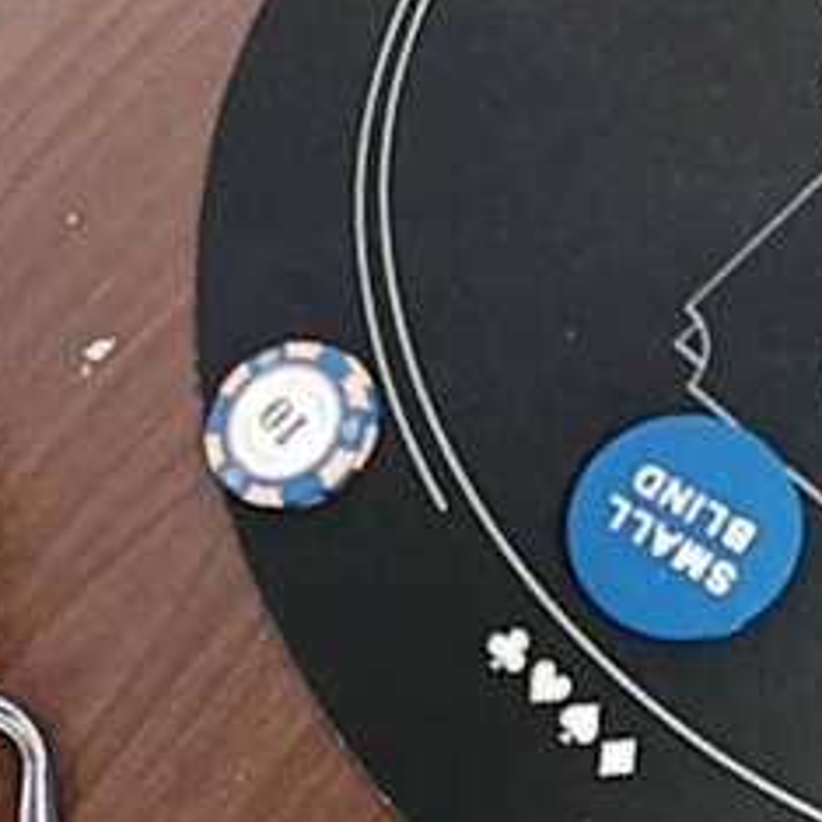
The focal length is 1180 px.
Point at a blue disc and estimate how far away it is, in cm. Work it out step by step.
Pixel: (690, 508)
Endpoints: (568, 529), (802, 529)
Apparent size = 802 - 568 = 234 px
True size ~ 4.9 cm
Distance = focal length * true size / apparent size = 1180 * 4.9 / 234 = 24.7 cm
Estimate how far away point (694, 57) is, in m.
0.279
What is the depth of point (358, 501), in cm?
26.3
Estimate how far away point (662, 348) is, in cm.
25.8
